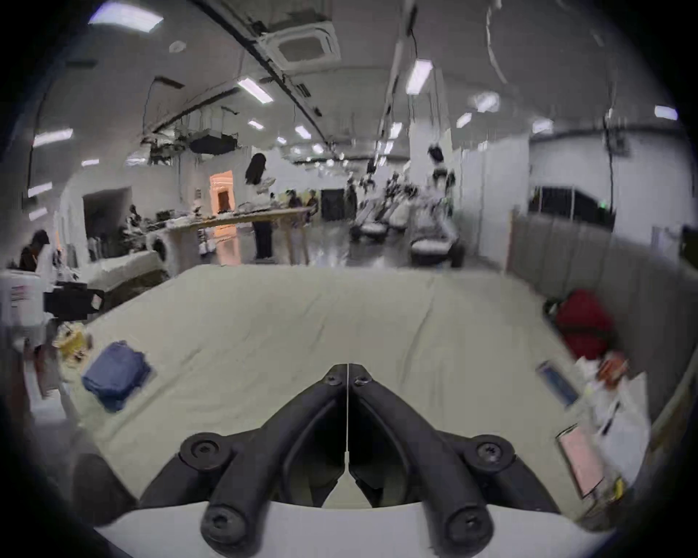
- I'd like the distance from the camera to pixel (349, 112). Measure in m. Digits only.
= 6.29
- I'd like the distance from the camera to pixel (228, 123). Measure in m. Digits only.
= 5.98
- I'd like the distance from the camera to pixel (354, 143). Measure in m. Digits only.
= 6.98
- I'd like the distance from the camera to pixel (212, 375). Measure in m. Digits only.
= 0.36
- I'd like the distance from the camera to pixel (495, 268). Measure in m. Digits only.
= 2.51
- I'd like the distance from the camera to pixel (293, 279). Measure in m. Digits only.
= 0.95
